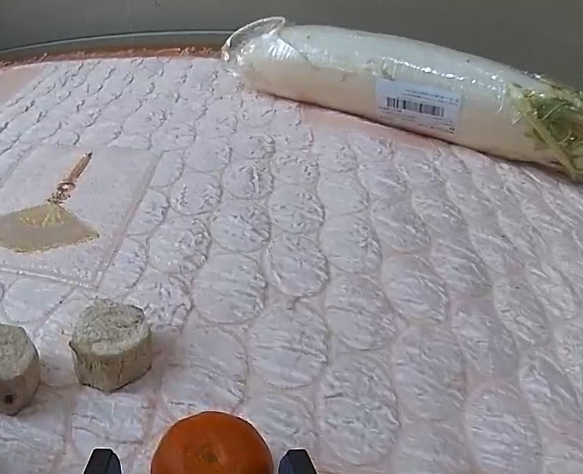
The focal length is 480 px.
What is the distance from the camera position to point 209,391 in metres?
0.157

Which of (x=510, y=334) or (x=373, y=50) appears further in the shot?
(x=373, y=50)

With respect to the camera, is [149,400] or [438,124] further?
[438,124]

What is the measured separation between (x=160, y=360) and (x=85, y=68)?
0.401 meters

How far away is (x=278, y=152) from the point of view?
308 mm

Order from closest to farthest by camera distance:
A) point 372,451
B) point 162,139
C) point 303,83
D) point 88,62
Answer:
point 372,451 < point 162,139 < point 303,83 < point 88,62

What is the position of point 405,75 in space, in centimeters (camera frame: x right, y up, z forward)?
(8.3, 11.6, 31.7)

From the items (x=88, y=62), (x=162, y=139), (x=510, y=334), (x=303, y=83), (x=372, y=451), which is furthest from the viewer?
(x=88, y=62)

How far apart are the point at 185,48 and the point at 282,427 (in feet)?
1.548

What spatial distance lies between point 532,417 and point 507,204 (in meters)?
0.159

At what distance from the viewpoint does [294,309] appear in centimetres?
19.4

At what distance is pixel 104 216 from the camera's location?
0.239 metres

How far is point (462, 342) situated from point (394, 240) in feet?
0.224

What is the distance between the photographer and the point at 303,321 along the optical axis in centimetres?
18.9

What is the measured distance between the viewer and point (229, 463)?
110 mm

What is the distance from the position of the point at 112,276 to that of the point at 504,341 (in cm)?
17.6

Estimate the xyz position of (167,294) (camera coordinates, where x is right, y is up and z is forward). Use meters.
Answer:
(-0.052, -0.024, 0.195)

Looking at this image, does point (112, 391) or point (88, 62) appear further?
point (88, 62)

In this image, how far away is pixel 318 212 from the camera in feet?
0.832

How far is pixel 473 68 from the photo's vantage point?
1.013ft

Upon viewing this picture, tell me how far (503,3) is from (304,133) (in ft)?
1.461

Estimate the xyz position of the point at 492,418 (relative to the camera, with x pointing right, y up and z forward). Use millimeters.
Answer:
(78, -62, 158)

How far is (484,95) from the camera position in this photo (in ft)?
0.998
